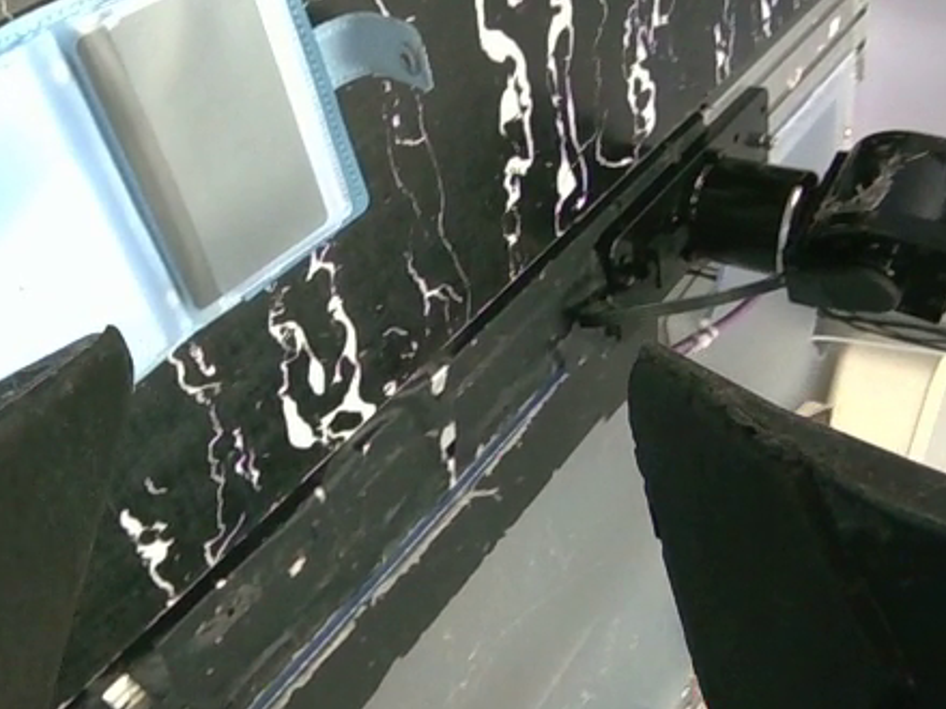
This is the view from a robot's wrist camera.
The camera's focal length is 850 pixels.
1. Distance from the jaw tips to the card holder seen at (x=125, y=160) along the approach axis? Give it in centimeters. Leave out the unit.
7.5
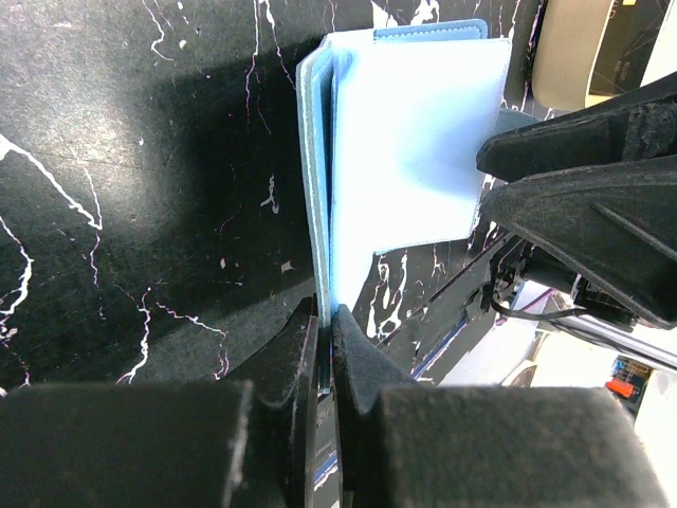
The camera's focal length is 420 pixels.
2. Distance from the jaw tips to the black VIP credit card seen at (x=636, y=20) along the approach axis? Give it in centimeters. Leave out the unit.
29.0
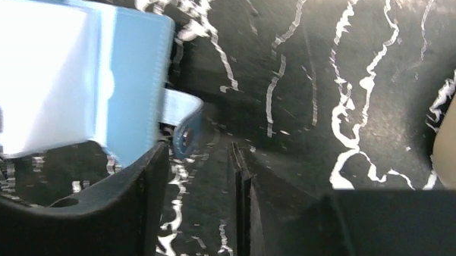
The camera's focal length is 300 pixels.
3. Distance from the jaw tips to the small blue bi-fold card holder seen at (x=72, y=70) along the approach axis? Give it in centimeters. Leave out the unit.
6.6
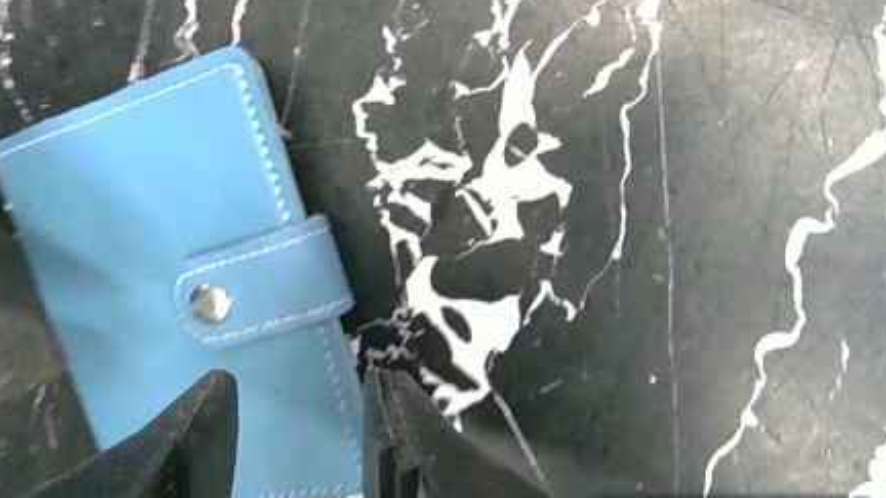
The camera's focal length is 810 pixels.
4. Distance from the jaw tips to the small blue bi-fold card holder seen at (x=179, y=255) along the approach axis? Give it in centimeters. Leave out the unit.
4.2
